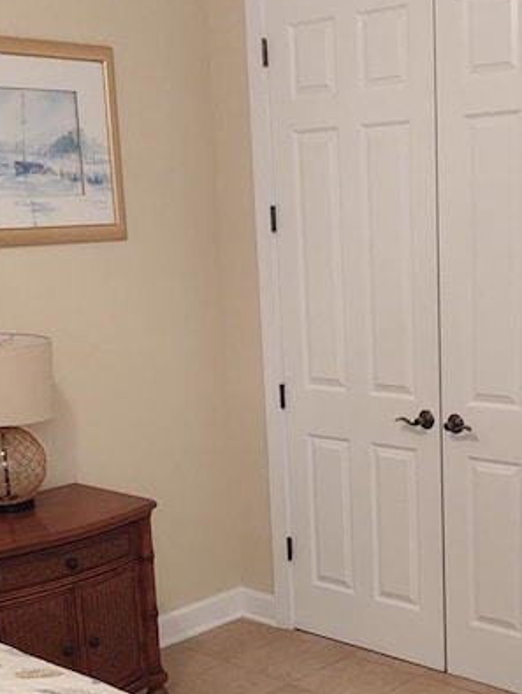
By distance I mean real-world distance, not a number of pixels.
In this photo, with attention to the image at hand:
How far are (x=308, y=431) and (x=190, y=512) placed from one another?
0.56m

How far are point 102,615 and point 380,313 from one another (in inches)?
51.4

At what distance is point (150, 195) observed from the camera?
161 inches

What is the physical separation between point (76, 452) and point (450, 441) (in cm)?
125

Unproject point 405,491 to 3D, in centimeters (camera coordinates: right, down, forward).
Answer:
(48, 48, 380)

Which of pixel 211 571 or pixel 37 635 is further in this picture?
pixel 211 571

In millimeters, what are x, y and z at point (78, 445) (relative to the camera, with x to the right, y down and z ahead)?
(-608, 334, 3919)

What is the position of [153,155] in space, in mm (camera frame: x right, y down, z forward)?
(-361, -652, 4105)

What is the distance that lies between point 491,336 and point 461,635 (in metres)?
1.00

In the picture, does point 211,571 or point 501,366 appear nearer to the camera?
point 501,366

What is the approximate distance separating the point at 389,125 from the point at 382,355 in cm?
73

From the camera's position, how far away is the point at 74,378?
3904 mm

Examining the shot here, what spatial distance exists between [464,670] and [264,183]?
5.95 feet

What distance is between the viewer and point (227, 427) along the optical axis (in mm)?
4395

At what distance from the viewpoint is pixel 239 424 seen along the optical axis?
4.36 meters

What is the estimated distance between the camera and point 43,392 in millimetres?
3395

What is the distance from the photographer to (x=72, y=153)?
3.85 metres

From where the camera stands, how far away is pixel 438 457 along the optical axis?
3677 millimetres

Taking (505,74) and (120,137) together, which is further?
(120,137)

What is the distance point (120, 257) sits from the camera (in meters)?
4.02

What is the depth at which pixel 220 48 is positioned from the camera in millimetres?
4214
